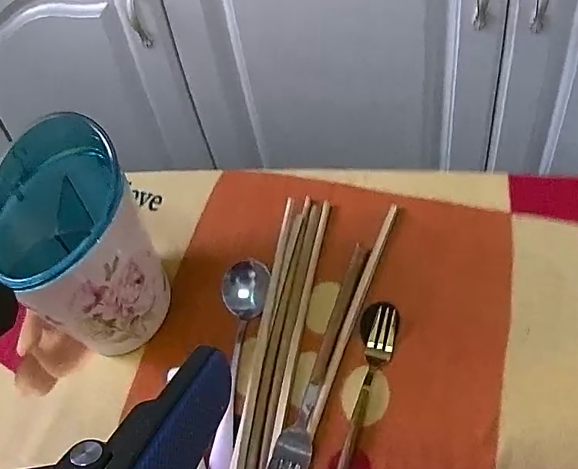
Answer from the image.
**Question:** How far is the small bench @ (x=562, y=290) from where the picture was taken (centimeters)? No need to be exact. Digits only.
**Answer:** 30

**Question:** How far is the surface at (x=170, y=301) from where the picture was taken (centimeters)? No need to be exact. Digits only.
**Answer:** 37

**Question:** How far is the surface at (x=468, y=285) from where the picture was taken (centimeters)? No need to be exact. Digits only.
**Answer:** 32

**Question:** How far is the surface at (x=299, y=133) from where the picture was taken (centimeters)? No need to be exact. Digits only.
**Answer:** 71

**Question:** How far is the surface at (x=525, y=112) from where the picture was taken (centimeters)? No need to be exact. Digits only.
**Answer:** 59

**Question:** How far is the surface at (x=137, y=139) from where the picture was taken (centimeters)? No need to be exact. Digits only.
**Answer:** 78

